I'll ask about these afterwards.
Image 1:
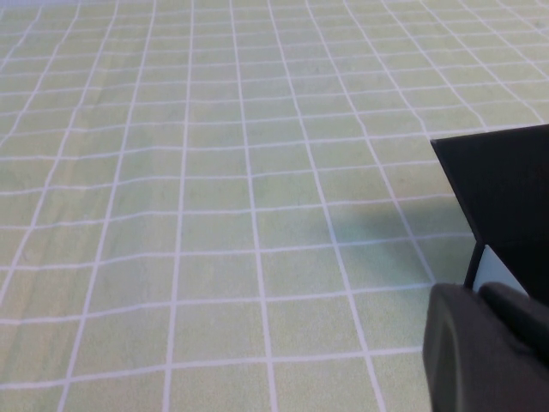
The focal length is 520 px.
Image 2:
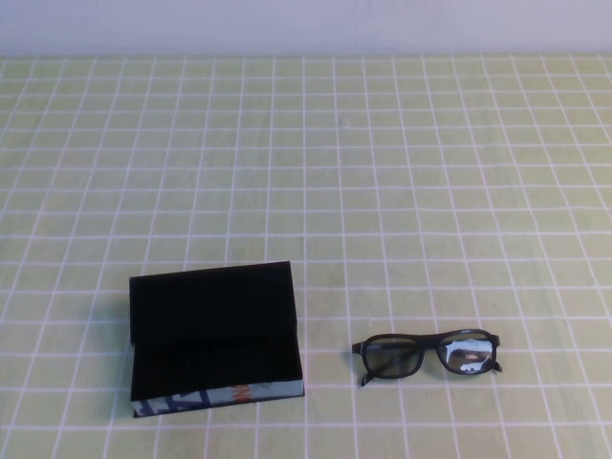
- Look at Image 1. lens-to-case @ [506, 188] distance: 274 mm
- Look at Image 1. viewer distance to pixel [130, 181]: 390 mm
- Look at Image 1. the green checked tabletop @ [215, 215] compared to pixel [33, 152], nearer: the green checked tabletop @ [215, 215]
